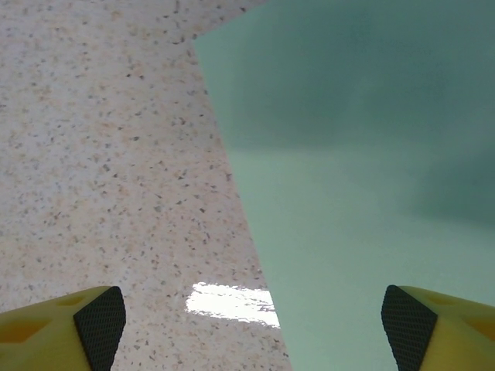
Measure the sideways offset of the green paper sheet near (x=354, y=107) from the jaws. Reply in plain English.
From here, 4.0 cm right.

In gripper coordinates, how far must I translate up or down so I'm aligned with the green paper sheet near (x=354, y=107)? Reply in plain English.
Move 4.8 cm up.

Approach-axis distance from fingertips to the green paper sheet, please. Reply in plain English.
Approx. 5.4 cm.

